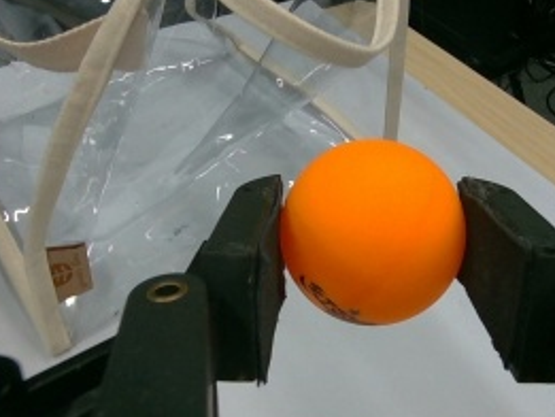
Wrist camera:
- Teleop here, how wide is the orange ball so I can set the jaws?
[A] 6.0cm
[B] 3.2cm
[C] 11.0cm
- [B]
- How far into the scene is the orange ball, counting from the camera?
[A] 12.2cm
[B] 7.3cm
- [B]
